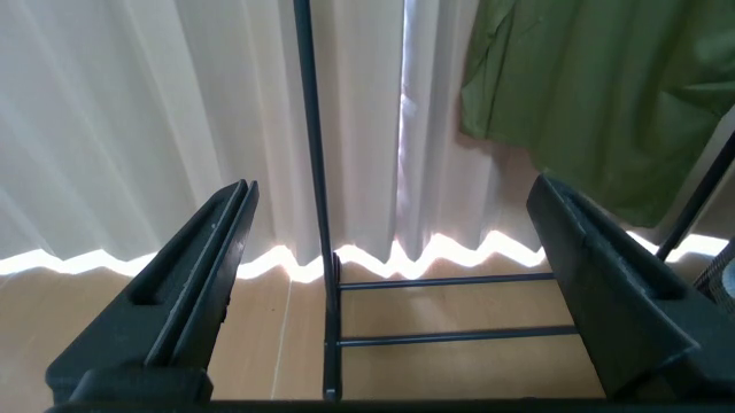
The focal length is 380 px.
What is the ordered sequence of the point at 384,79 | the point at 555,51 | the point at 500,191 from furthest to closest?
the point at 500,191, the point at 384,79, the point at 555,51

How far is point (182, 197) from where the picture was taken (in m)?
0.943

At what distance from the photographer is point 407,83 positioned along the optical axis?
0.742 metres

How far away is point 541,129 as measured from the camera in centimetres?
66.9

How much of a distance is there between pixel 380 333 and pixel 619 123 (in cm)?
64.2

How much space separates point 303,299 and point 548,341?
23.62 inches

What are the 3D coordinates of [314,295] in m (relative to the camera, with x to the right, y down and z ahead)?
(-0.126, 0.238, 0.982)

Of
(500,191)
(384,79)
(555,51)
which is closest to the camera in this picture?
(555,51)

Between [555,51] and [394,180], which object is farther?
[394,180]

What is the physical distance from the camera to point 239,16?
0.681 metres

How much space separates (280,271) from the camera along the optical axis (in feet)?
3.459

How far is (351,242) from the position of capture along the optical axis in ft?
3.474

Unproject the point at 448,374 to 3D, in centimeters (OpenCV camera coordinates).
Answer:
(18.8, 36.9, 80.2)

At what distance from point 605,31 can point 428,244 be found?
0.651 meters

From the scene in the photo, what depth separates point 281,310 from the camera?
0.948 m

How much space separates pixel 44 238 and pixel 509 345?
1.227m

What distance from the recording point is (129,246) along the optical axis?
1021 mm

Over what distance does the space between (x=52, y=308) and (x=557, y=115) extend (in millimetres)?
1270

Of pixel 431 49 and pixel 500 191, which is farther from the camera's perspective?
pixel 500 191

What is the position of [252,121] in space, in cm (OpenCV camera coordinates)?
(-24.0, -18.4, 81.8)

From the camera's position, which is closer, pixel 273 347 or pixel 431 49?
pixel 431 49

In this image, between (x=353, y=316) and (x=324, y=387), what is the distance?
19.6cm

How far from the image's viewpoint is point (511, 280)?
0.991 metres
